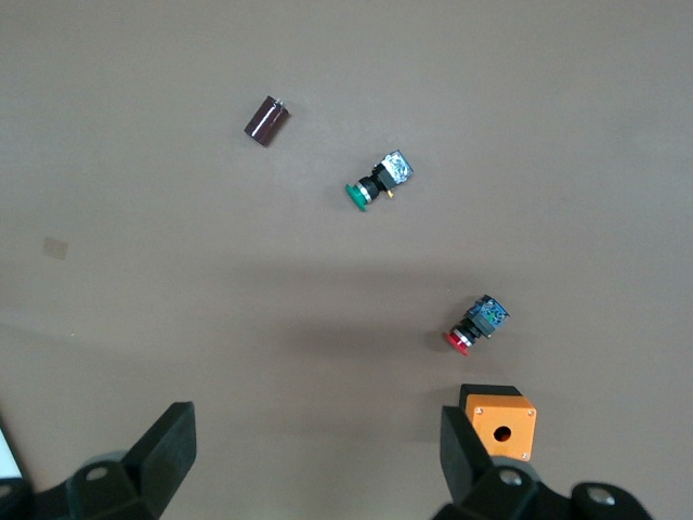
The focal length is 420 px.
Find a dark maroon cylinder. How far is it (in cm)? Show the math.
Location: (271, 116)
Edge pixels: (254, 139), (281, 102)
Apparent size = sqrt((281 - 254)**2 + (139 - 102)**2) = 46 px
True size ~ 5.3 cm
Depth = focal length * true size / apparent size = 420 * 5.3 / 46 = 48.4 cm
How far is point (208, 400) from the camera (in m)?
0.573
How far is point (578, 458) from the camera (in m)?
0.589
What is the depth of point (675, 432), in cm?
58.3
